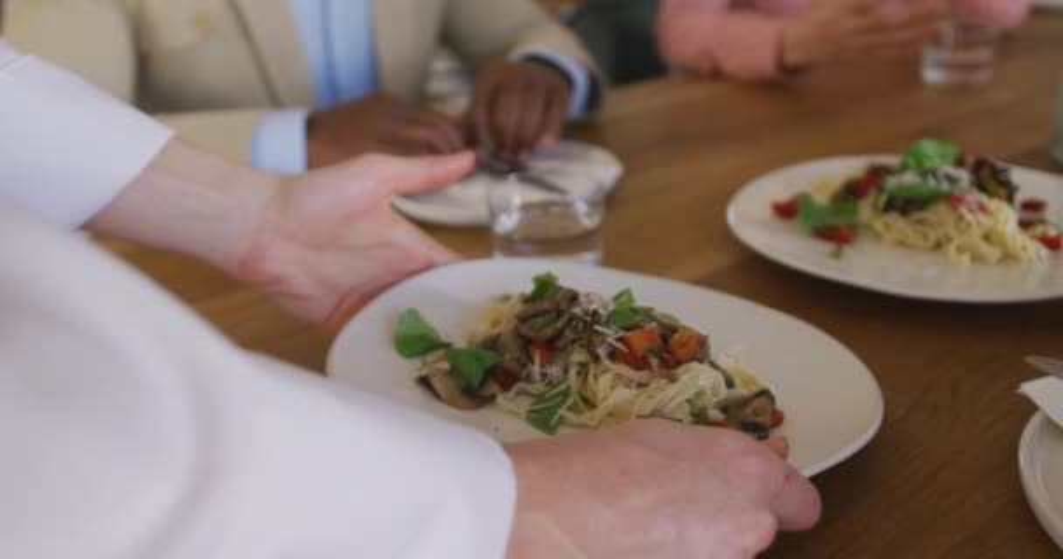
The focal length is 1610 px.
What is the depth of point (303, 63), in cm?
156.0
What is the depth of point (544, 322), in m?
0.913
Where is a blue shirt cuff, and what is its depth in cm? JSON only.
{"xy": [572, 75], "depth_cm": 146.3}
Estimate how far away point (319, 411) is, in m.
0.674
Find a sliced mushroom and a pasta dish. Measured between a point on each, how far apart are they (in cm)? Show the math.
Sliced mushroom: at (450, 390), depth ≈ 87.6 cm
Pasta dish: at (588, 365), depth ≈ 88.9 cm
Offset in the image plane ≈ 7.7 cm
Depth offset = 88.9 − 87.6 = 1.3 cm
Straight-line distance = √(offset in the image plane² + depth offset²) = √(7.7² + 1.3²) = 7.8 cm
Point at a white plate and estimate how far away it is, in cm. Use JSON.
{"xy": [731, 324], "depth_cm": 93.7}
